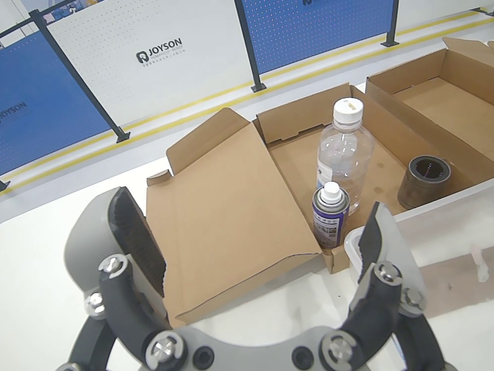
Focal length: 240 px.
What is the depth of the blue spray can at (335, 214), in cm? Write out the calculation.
Real span ~ 4.2 cm
Edges: (313, 216), (348, 214)
Span in the image = sqrt((348 - 313)**2 + (216 - 214)**2) = 35 px
Depth = focal length * real span / span in the image = 240 * 4.2 / 35 = 28.8 cm
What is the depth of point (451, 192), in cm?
32.8
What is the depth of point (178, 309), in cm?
33.0
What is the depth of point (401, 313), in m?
0.080
